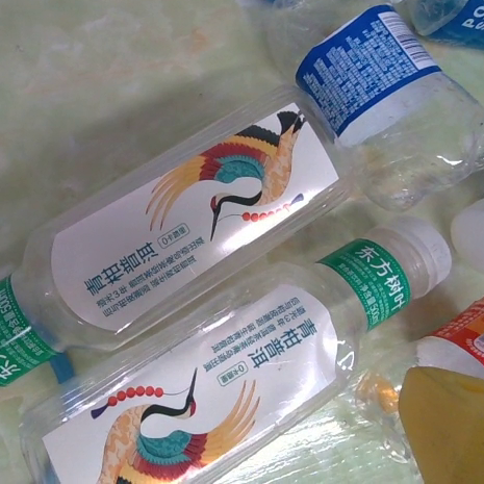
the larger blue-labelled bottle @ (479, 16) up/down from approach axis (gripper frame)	up by 7 centimeters
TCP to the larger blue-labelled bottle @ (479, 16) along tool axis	17 centimeters
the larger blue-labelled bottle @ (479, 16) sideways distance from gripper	right by 14 centimeters
